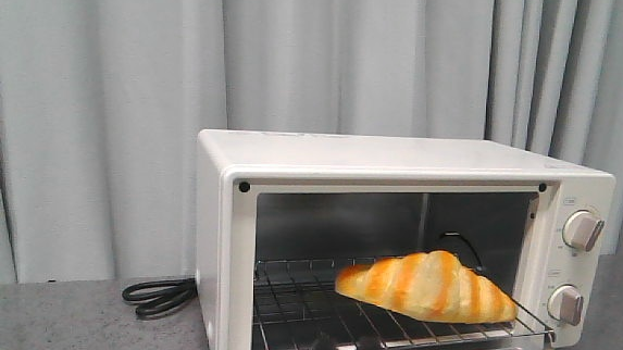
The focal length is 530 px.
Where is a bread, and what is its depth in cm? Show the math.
Location: (426, 287)
Opposite edges: (335, 286), (496, 286)
Apparent size = 496 − 335 = 161 px
Real size ≈ 13.9 cm
Depth = focal length × real size ÷ apparent size = 530 × 13.9 ÷ 161 = 45.8 cm
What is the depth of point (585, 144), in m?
0.863
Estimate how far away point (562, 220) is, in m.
0.486
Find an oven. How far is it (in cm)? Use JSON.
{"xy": [298, 208], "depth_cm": 59.9}
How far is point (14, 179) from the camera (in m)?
0.599
